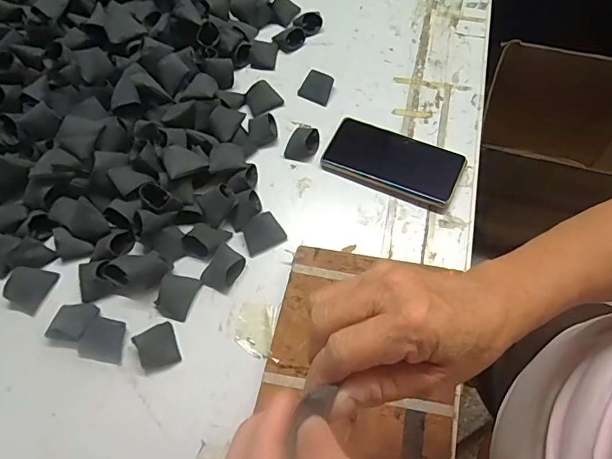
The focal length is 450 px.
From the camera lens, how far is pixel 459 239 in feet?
1.589

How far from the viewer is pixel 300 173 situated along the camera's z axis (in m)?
0.549

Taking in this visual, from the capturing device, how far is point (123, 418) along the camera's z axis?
461 mm

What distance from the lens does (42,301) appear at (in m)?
0.522

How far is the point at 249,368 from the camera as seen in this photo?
18.12 inches

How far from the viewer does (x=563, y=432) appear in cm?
32.9

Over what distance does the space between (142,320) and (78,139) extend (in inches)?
8.20

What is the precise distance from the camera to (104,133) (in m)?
0.539

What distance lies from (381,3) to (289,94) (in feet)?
0.725

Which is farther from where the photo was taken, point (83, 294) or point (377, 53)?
point (377, 53)

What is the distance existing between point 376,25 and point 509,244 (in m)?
0.784

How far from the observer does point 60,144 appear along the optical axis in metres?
0.534

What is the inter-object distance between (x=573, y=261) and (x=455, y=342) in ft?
0.378

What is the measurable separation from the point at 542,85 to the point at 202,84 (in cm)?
91.4

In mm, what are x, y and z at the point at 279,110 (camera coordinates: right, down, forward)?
(-32, -156, 595)

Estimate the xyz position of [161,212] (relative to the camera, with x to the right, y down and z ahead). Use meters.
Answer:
(-0.147, -0.019, 0.502)

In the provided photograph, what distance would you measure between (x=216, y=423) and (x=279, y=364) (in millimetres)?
75

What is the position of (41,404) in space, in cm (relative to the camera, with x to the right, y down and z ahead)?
(-24.3, 16.3, 48.1)

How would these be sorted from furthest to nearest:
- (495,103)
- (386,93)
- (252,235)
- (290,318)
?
(495,103) → (386,93) → (252,235) → (290,318)

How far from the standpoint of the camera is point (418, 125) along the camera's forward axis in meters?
0.555

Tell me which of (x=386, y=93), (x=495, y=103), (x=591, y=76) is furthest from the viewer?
(x=495, y=103)

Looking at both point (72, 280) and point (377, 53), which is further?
point (377, 53)

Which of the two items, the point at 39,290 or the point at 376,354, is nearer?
the point at 376,354
